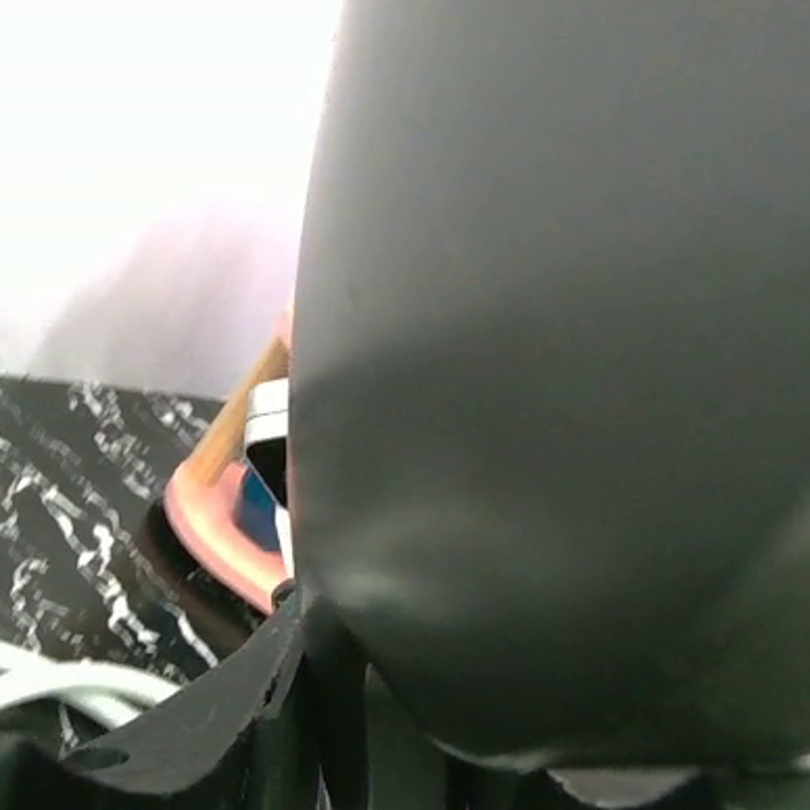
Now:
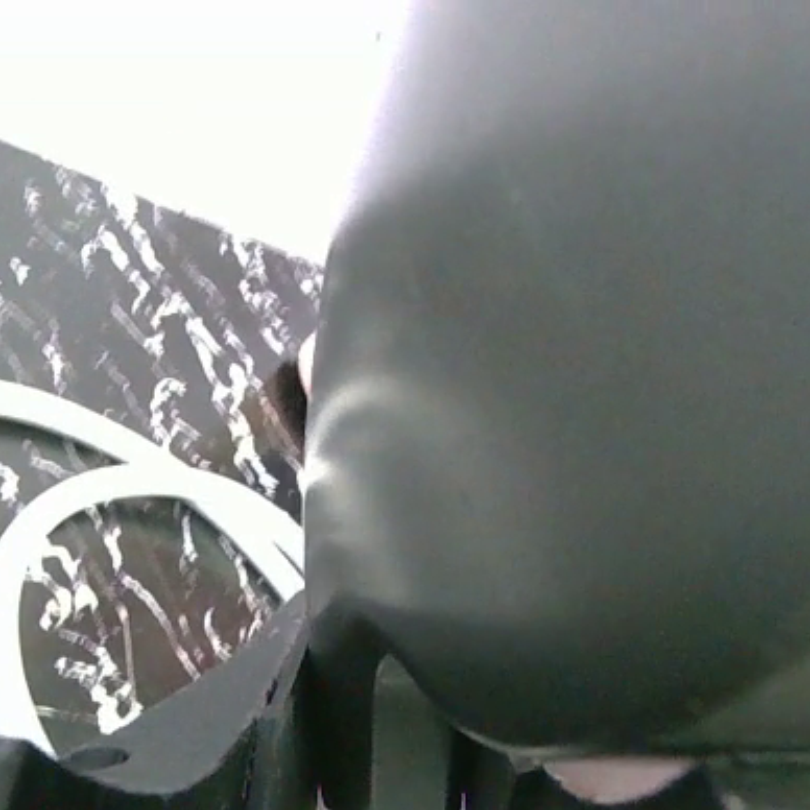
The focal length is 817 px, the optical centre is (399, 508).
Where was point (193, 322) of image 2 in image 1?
[48, 491]
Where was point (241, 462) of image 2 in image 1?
[116, 624]
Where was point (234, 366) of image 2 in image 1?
[98, 525]
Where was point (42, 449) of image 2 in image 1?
out of view
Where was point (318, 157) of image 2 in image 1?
[151, 298]
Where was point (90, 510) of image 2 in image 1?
out of view
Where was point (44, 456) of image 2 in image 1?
out of view
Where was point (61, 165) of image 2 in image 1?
out of view
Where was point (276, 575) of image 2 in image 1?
hidden
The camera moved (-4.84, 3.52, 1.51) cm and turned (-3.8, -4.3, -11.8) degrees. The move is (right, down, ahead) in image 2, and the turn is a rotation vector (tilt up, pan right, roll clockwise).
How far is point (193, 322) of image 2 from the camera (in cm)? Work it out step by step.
Match in image 1: (48, 491)
Lens distortion: small
Without the rotation = (48, 491) rotated by (3.8, 4.3, 11.8) degrees = (132, 374)
Parallax in x = 132 - 193 = -61 px
Pixels from centre = 132 - 399 = -267 px
Depth = (focal length · move right - pixels from centre · move ahead) / parallax = (817 · (-4.84) - (-267) · 1.51) / (-61) = (-3954.28 - (-403.17)) / (-61) = -3551.11 / (-61) = 58.2 cm
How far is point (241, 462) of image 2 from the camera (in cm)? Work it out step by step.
Match in image 1: (116, 624)
Lens distortion: small
Without the rotation = (116, 624) rotated by (3.8, 4.3, 11.8) degrees = (172, 515)
Parallax in x = 172 - 241 = -69 px
Pixels from centre = 172 - 399 = -227 px
Depth = (focal length · move right - pixels from centre · move ahead) / parallax = (817 · (-4.84) - (-227) · 1.51) / (-69) = (-3954.28 - (-342.77)) / (-69) = -3611.51 / (-69) = 52.3 cm
